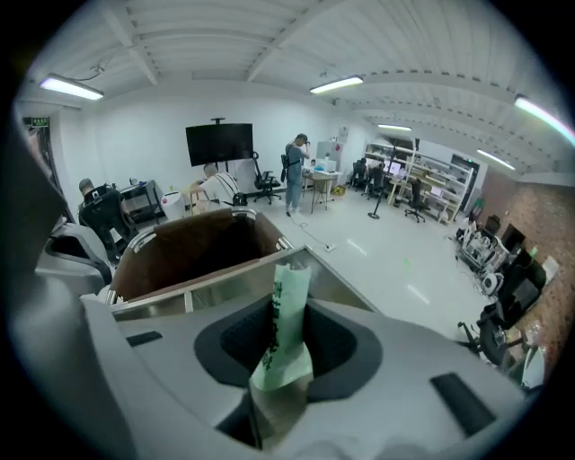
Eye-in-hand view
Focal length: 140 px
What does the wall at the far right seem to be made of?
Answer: Brick
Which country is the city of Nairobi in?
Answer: Nairobi is in Kenya.
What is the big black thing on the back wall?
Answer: It is a large flat screen, like a TV or monitor.
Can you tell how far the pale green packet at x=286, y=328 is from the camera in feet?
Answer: about 0.3 feet
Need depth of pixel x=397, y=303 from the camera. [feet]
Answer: about 3.8 feet
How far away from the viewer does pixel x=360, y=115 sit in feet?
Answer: about 10.6 feet
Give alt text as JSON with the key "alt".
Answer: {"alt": "Fisheye view of a white-walled workshop with people, desks and office chairs, and a pale green packet held in a gripper up front."}
